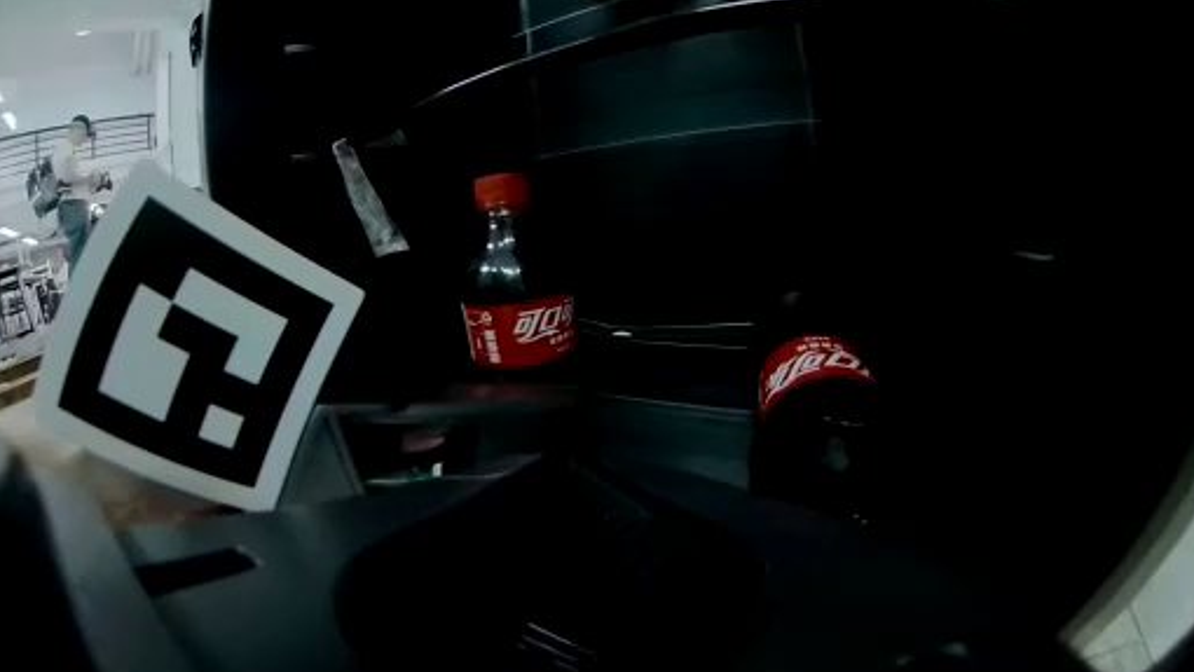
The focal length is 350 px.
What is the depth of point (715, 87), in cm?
28.5
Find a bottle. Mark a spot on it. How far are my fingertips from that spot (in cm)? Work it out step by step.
Where the fingertips would meet: at (555, 455), depth ~ 10.7 cm
Bottle: at (518, 310), depth ~ 16.4 cm
Forward = object depth - fingertip depth = 16.4 - 10.7 = 5.7 cm
Right of the fingertips ~ -2.1 cm
Down from the fingertips ~ -4.3 cm
Total distance = sqrt(forward**2 + right**2 + down**2) = sqrt(5.7**2 + (-2.1)**2 + (-4.3)**2) = 7.4 cm
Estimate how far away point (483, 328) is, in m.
0.168
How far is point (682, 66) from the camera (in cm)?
29.2
